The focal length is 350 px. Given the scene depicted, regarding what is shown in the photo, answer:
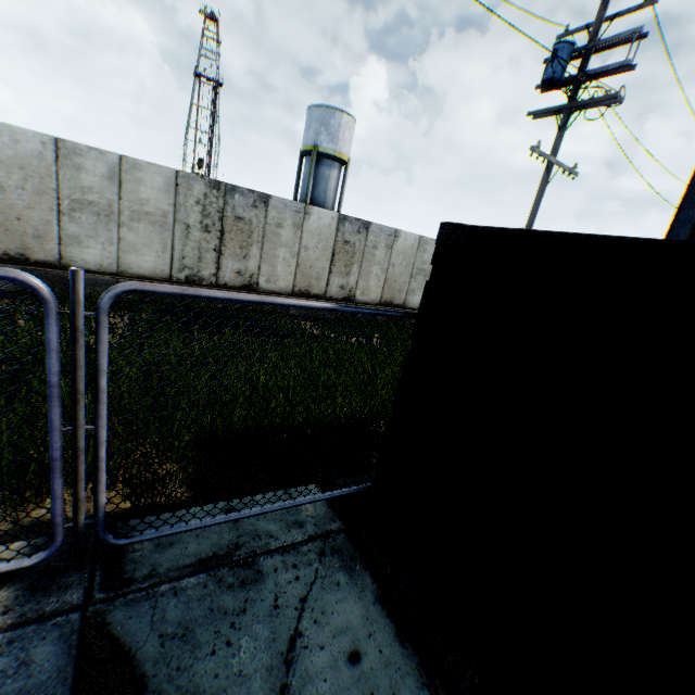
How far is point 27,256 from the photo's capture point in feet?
26.9

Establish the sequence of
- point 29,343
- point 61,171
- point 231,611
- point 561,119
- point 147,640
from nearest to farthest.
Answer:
1. point 147,640
2. point 231,611
3. point 29,343
4. point 61,171
5. point 561,119

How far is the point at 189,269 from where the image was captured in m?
9.98

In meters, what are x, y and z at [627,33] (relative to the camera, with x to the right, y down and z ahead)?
(6.42, -7.22, 7.98)

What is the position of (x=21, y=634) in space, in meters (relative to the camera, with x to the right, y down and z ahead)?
(-2.01, 1.77, 2.14)

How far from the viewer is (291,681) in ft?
7.20

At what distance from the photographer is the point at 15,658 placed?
6.66 feet

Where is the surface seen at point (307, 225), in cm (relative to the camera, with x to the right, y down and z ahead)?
(-128, -395, 1123)

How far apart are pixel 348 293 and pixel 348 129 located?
2174cm

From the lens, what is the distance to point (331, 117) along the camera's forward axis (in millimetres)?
27141

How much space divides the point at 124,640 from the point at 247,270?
9712 millimetres

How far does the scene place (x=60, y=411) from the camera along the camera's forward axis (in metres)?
2.16

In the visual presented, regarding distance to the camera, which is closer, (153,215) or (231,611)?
(231,611)

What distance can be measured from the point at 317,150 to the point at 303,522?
3008cm

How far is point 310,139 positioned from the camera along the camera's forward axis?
2792 centimetres

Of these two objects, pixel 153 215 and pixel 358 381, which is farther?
pixel 153 215

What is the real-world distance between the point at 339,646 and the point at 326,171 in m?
31.1

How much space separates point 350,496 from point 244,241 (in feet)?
28.6

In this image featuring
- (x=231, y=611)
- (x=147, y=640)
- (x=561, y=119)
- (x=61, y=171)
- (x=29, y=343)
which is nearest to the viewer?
(x=147, y=640)

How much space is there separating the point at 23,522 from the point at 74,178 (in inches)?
327

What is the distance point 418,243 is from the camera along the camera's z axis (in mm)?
13641

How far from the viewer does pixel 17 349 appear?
207 inches

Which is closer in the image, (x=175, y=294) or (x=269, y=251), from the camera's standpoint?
(x=175, y=294)
